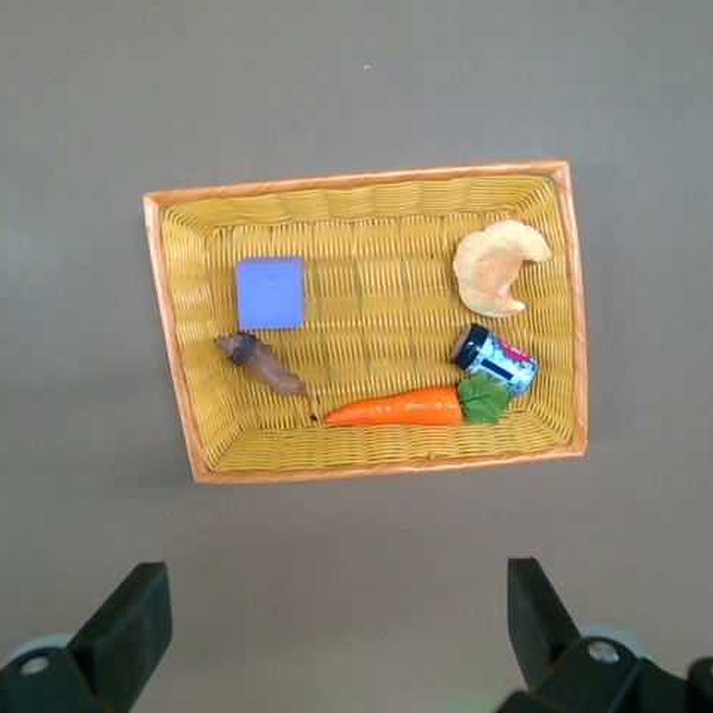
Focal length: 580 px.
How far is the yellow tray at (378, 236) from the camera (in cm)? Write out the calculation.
True size ≈ 39.3 cm
Edges: (167, 342), (583, 306)
Size in the image = √((583 - 167)² + (342 - 306)²) = 418 px
Depth = focal length · true size / size in the image = 580 · 39.3 / 418 = 54.5 cm
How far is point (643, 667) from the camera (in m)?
0.10
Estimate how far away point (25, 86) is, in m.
0.57
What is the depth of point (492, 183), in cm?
53.2
